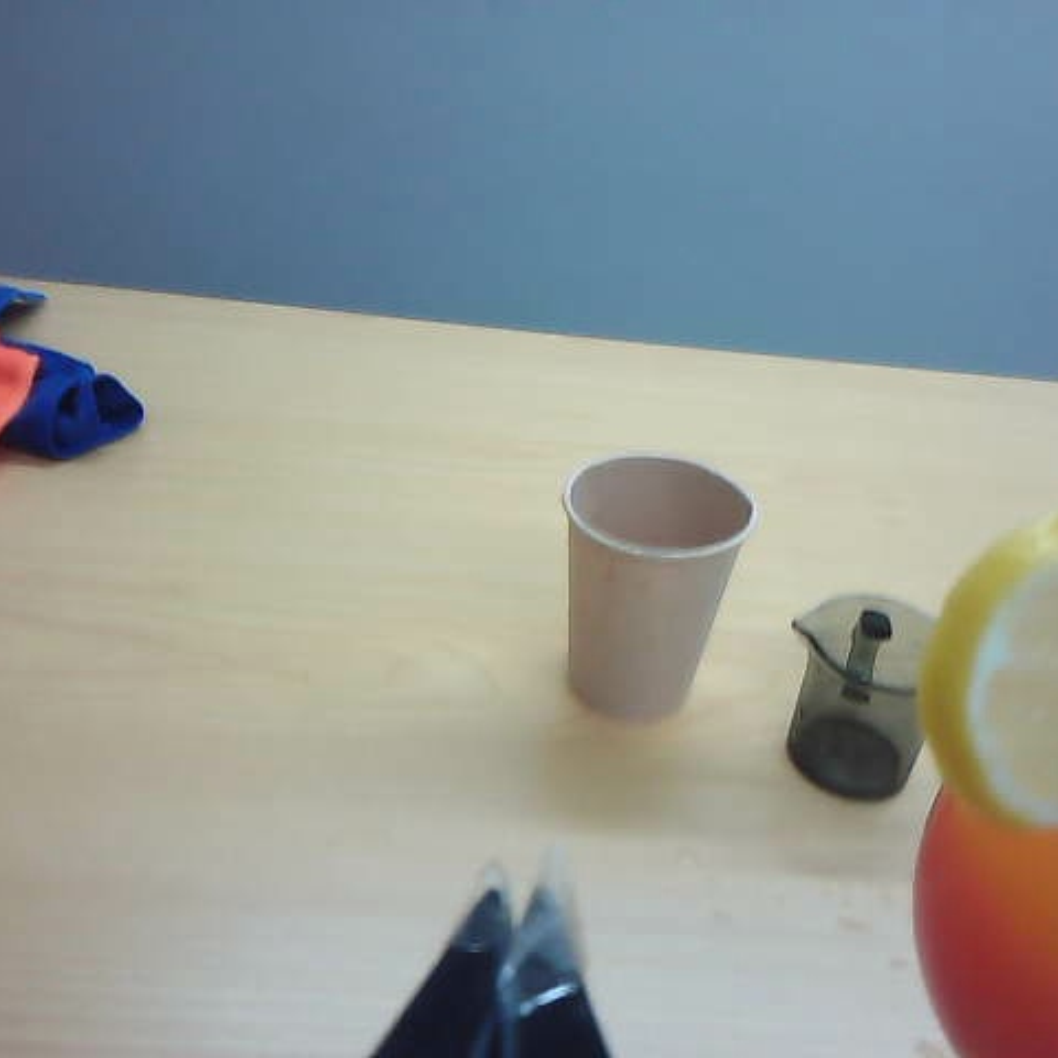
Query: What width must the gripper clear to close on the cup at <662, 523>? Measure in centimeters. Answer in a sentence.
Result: A gripper closing on the cup at <662, 523> needs an opening of about 5.9 cm.
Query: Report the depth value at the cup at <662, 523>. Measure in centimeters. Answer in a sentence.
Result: From the viewpoint of this photo, the cup at <662, 523> is 41.7 cm away.
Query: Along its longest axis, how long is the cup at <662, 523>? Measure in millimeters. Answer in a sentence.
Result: Lengthwise, the cup at <662, 523> comes in at around 108 mm.
